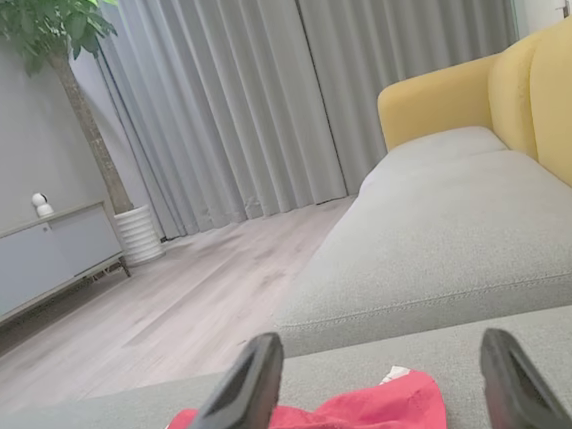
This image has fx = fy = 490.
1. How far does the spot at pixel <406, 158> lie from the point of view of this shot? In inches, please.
82.1 inches.
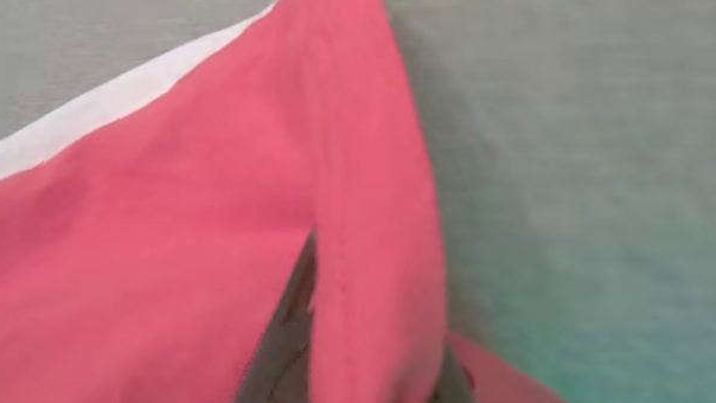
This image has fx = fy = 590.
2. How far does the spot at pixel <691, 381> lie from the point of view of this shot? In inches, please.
4.1 inches.
